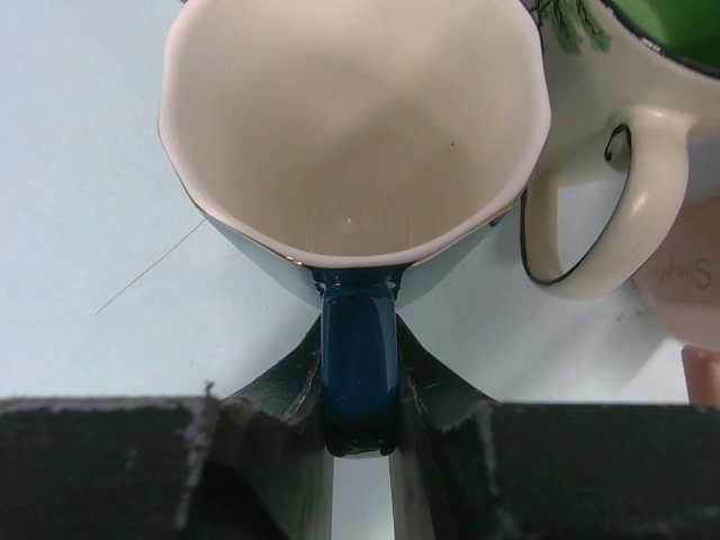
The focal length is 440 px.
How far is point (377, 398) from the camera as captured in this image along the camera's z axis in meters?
0.092

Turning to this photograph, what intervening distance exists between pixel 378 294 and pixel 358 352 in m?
0.014

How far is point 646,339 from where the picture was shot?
203 mm

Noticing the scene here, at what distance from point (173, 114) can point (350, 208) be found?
9.9cm

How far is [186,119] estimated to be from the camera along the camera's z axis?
9.6 cm

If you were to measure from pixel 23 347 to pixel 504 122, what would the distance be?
9.05 inches

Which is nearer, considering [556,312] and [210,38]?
[210,38]

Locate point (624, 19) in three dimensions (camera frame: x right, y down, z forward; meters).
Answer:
(0.058, -0.056, 0.096)

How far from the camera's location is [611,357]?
0.666 feet

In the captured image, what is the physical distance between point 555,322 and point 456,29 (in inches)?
5.54

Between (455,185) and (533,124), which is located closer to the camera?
(533,124)

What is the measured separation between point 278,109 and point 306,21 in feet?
0.082

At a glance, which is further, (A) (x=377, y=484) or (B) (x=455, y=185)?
(A) (x=377, y=484)

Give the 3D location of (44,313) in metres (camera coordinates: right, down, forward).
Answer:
(-0.151, 0.019, 0.205)

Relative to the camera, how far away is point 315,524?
0.264 feet

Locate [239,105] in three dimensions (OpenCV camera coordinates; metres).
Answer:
(-0.033, -0.044, 0.116)

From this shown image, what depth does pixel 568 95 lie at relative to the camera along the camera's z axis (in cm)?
12.6

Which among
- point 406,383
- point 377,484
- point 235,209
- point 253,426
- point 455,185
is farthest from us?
point 377,484

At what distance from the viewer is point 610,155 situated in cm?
12.6

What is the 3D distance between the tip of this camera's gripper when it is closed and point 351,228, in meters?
0.049

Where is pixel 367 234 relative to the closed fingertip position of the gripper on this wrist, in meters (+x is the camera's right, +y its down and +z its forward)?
(0.002, -0.033, 0.032)

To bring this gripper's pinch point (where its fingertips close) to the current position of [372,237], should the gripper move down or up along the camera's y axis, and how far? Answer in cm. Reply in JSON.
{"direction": "up", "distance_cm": 3.1}

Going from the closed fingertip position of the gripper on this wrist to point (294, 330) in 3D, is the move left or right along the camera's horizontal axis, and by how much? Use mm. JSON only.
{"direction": "left", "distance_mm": 32}

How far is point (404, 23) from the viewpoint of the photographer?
4.66 inches

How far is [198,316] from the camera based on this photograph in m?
0.205

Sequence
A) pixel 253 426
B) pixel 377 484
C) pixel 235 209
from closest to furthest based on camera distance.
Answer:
1. pixel 253 426
2. pixel 235 209
3. pixel 377 484

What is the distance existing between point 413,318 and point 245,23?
137 mm
